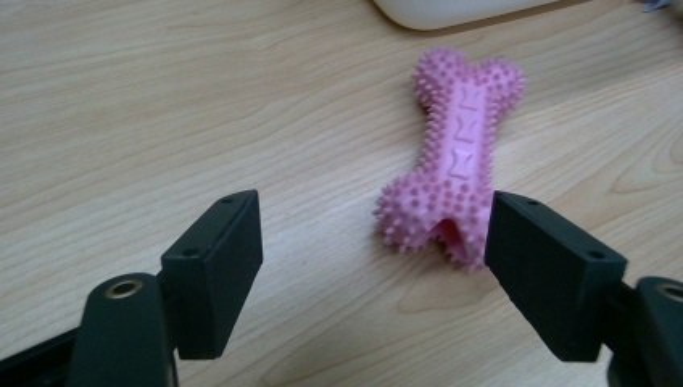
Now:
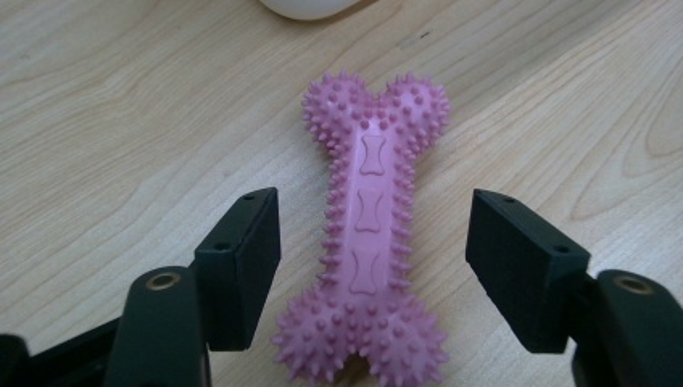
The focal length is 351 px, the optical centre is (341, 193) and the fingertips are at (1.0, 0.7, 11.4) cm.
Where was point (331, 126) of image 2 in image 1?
[437, 78]
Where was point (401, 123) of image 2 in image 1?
[492, 84]
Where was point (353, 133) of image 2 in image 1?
[455, 84]
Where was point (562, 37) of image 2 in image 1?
[604, 77]
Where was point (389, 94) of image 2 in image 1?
[482, 68]
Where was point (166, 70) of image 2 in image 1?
[300, 40]
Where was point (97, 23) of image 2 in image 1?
[252, 5]
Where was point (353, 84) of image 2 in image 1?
[457, 56]
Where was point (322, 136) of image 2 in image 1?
[428, 86]
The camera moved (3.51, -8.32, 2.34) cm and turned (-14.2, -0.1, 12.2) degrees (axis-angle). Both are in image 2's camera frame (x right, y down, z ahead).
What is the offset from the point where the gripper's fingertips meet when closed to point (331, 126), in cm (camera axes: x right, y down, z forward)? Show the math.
Match in image 1: (437, 78)
Lens distortion: small
Corrected for the turn = (437, 78) rotated by (14.2, 0.1, -12.2) degrees = (410, -50)
Disparity in y = -50 - 126 = -176 px
Pixels from centre = -50 - 193 = -243 px
Depth = (focal length · move down - pixels from centre · move ahead) / disparity = (351 · (-8.32) - (-243) · 2.34) / (-176) = (-2920.32 - (-568.62)) / (-176) = -2351.7 / (-176) = 13.4 cm
Right of the camera = (x - centre x) · depth / focal length = (331 - 341) · 13.4 / 351 = -0.4 cm
Down from the camera = (y - centre y) · depth / focal length = (126 - 193) · 13.4 / 351 = -2.6 cm
Offset = (right, down, depth) - fingertips = (-0.4, -2.6, 13.4) - (1.0, 0.7, 11.4) = (-1.4, -3.3, 2.0) cm
Between the fingers? no
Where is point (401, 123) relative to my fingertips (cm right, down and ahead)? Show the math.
Match in image 1: (492, 84)
Lens distortion: small
Corrected for the turn = (492, 84) rotated by (14.2, 0.1, -12.2) degrees = (473, -57)
Disparity in y = -57 - 123 = -180 px
Pixels from centre = -57 - 193 = -250 px
Depth = (focal length · move down - pixels from centre · move ahead) / disparity = (351 · (-8.32) - (-250) · 2.34) / (-180) = (-2920.32 - (-585)) / (-180) = -2335.32 / (-180) = 13.0 cm
Right of the camera = (x - centre x) · depth / focal length = (401 - 341) · 13.0 / 351 = 2.2 cm
Down from the camera = (y - centre y) · depth / focal length = (123 - 193) · 13.0 / 351 = -2.6 cm
Offset = (right, down, depth) - fingertips = (2.2, -2.6, 13.0) - (1.0, 0.7, 11.4) = (1.2, -3.3, 1.6) cm
Between the fingers? no
